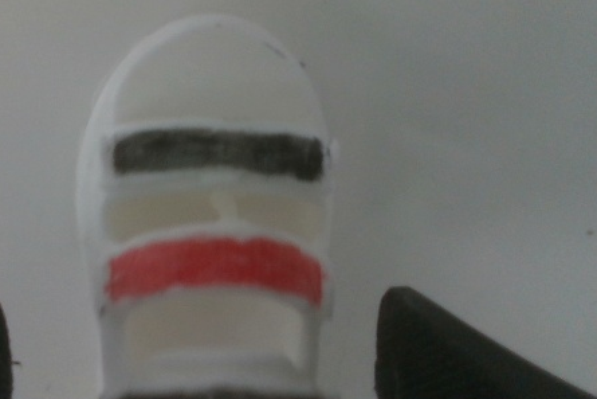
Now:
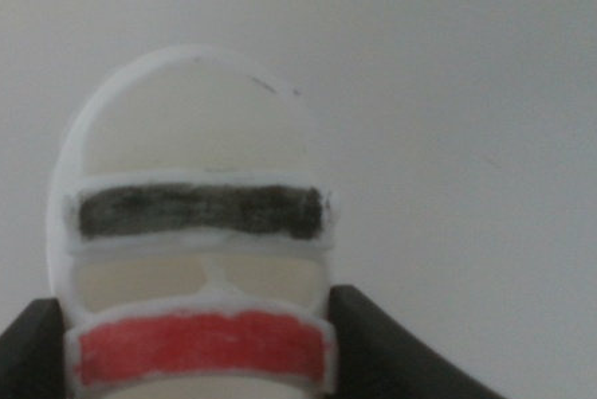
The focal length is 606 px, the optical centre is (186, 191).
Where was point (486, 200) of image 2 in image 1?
[590, 275]
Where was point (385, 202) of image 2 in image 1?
[470, 277]
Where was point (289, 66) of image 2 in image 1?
[356, 117]
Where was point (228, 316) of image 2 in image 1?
moved
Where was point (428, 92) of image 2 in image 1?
[524, 146]
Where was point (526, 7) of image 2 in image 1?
out of view
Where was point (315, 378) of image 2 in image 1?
on the gripper
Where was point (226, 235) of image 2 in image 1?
moved
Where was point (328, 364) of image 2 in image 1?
on the gripper
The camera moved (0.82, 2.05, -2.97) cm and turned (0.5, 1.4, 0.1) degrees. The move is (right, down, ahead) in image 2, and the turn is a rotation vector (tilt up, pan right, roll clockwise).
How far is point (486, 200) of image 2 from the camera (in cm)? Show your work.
In image 1: (590, 275)
Lens distortion: small
Without the rotation = (590, 275) rotated by (-0.5, -1.4, -0.1) degrees = (570, 278)
Parallax in x = 570 − 486 = 84 px
Pixels from centre = 570 − 186 = 384 px
Depth = (focal length × move right − pixels from centre × move ahead) / parallax = (606 × 0.82 − 384 × (-2.97)) / 84 = (496.92 − (-1140.48)) / 84 = 1637.4 / 84 = 19.5 cm
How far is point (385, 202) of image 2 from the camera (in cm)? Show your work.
In image 1: (470, 277)
Lens distortion: small
Without the rotation = (470, 277) rotated by (-0.5, -1.4, -0.1) degrees = (453, 281)
Parallax in y = 281 − 202 = 79 px
Pixels from centre = 281 − 191 = 90 px
Depth = (focal length × move down − pixels from centre × move ahead) / parallax = (606 × 2.05 − 90 × (-2.97)) / 79 = (1242.3 − (-267.3)) / 79 = 1509.6 / 79 = 19.1 cm
